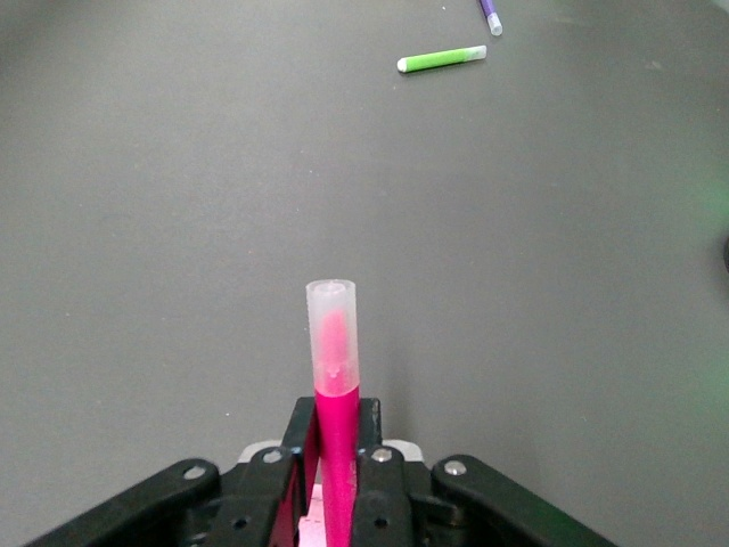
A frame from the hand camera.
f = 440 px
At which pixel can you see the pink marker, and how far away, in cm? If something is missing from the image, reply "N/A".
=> column 334, row 376, 15.0 cm
